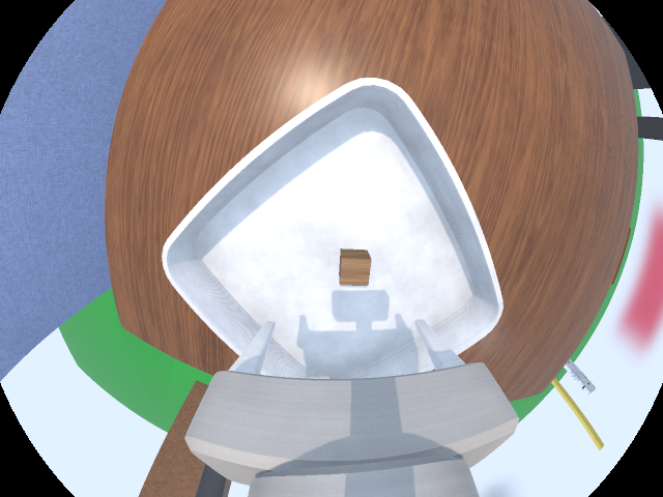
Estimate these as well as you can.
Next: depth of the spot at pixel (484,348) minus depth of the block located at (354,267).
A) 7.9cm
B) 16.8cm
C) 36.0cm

A

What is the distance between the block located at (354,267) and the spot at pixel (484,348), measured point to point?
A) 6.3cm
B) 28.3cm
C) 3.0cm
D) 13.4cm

B

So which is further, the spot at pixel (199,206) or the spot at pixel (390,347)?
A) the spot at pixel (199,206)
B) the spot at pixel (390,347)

B

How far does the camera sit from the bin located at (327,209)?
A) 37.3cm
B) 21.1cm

B

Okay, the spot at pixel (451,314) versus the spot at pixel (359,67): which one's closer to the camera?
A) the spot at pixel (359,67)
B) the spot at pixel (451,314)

A

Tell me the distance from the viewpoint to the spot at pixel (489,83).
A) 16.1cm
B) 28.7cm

A

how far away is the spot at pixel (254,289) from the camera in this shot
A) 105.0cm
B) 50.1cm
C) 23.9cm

C

